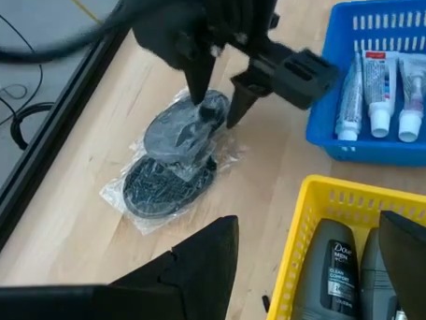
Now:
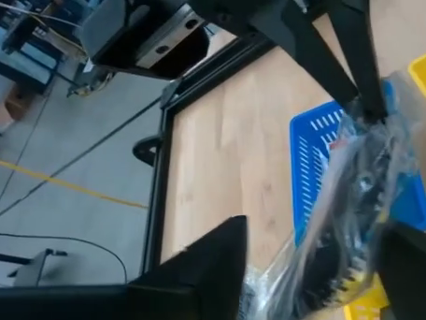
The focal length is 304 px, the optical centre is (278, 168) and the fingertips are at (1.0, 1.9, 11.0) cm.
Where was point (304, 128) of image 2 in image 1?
[347, 21]
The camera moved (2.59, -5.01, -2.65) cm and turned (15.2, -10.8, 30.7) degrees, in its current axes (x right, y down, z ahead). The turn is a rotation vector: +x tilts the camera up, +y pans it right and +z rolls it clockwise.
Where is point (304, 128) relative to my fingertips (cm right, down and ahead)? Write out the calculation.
Same point in image 1: (347, 21)
Lens distortion: small
Corrected for the turn = (347, 21) rotated by (-15.2, 10.8, -30.7) degrees = (337, 77)
Disparity in y = 77 - 128 = -51 px
Pixels from centre = 77 - 168 = -91 px
Depth = (focal length × move down - pixels from centre × move ahead) / disparity = (304 × (-5.01) - (-91) × (-2.65)) / (-51) = (-1523.04 - 241.15) / (-51) = -1764.19 / (-51) = 34.6 cm
Right of the camera = (x - centre x) × depth / focal length = (304 - 278) × 34.6 / 304 = 3.0 cm
Down from the camera = (y - centre y) × depth / focal length = (128 - 168) × 34.6 / 304 = -4.6 cm
From the fingertips = (right, down, depth) - fingertips = (3.0, -4.6, 34.6) - (1.0, 1.9, 11.0) = (2.0, -6.5, 23.6) cm
Would closing now pinch that exact spot? no
